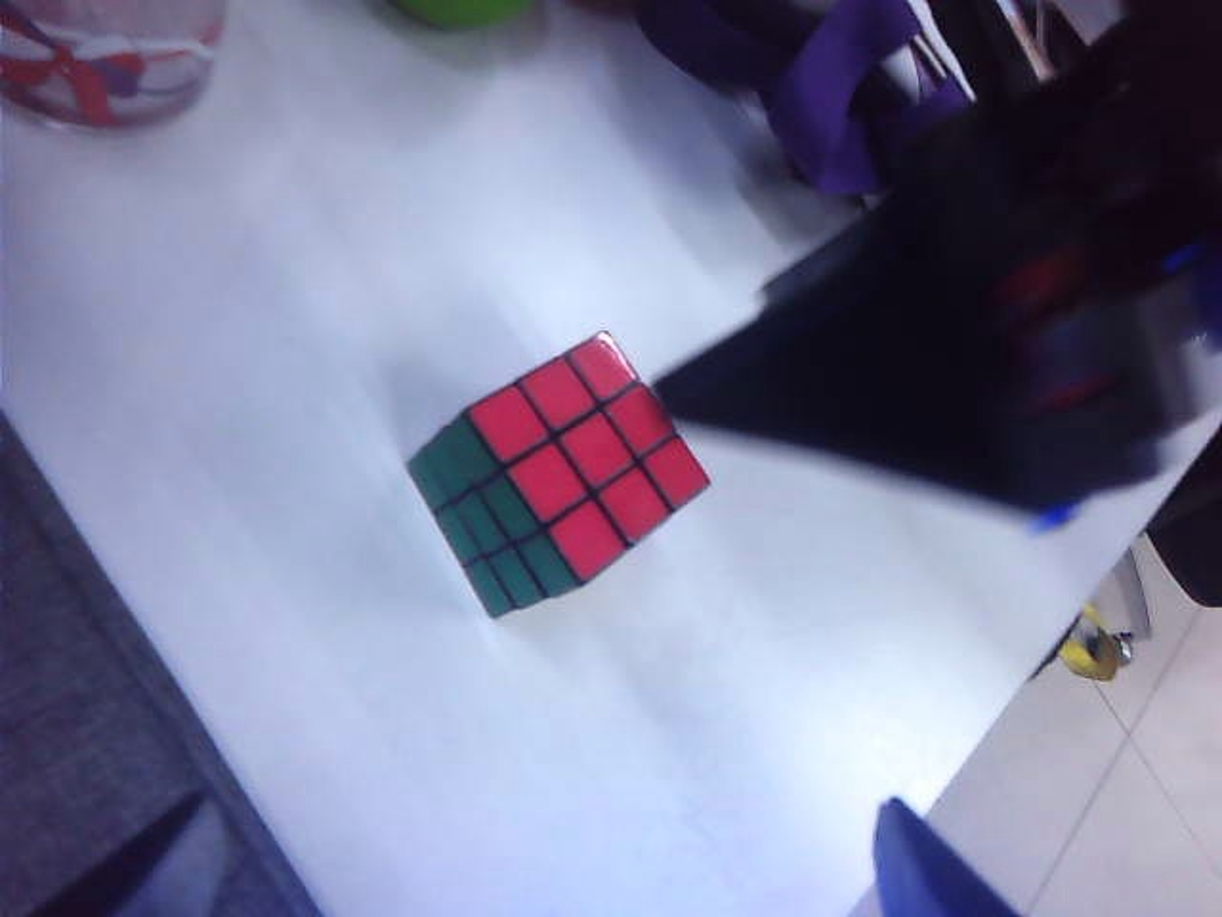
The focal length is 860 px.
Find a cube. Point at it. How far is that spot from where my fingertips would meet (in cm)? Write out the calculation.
Where the fingertips would meet: at (542, 808), depth ≈ 9.5 cm
Cube: at (566, 467), depth ≈ 23.6 cm
Forward = object depth − fingertip depth = 23.6 − 9.5 = 14.1 cm
Right of the fingertips ≈ -0.7 cm
Down from the fingertips ≈ -3.6 cm
Distance = √(forward² + right² + down²) = √(14.1² + (-0.7)² + (-3.6)²) = 14.6 cm
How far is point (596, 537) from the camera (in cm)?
23.3
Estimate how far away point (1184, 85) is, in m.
0.135
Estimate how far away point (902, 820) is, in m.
0.089
